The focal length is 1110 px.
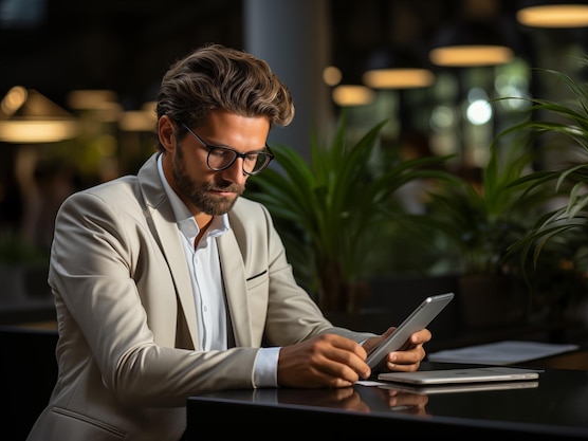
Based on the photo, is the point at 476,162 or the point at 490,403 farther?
the point at 476,162

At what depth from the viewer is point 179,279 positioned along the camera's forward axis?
2.51m

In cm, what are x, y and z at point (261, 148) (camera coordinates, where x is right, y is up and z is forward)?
(-7, 16, 248)

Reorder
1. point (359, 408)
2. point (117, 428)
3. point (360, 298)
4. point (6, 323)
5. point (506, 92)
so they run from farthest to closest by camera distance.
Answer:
point (506, 92) → point (6, 323) → point (360, 298) → point (117, 428) → point (359, 408)

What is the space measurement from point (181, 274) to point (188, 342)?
15 centimetres

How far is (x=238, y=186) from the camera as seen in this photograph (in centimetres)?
247

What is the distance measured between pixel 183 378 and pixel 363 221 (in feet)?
5.88

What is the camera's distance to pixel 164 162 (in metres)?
2.62

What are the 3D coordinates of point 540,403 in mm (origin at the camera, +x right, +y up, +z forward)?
(435, -322, 1951)

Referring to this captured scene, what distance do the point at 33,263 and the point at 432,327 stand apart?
16.5 ft

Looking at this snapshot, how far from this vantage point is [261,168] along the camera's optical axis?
8.30ft

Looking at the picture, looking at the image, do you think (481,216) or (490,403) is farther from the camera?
(481,216)

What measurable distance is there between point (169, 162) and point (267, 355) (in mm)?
636

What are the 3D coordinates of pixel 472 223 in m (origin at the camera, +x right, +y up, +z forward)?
(0.71, -0.01, 4.42)

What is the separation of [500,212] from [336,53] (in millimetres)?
9051

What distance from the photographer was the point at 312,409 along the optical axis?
1917mm

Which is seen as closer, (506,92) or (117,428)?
(117,428)

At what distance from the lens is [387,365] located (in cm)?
236

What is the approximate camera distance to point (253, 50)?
5793mm

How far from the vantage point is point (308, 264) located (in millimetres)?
3982

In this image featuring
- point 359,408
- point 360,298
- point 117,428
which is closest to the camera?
point 359,408

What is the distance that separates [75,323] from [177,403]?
1.19 feet

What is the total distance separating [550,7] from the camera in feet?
22.0
